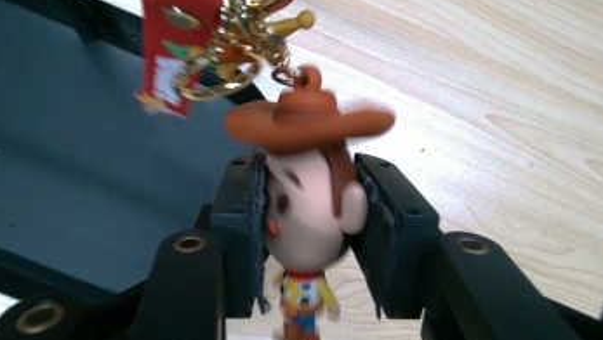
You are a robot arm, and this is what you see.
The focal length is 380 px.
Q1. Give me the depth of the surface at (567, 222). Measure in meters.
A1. approx. 0.259 m

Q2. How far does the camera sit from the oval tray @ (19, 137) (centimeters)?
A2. approx. 20.3 cm

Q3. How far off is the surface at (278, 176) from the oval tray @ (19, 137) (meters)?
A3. approx. 0.191 m

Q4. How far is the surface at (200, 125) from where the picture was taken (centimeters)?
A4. approx. 22.2 cm

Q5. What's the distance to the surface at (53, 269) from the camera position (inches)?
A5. approx. 7.9 in

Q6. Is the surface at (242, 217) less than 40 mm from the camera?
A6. no

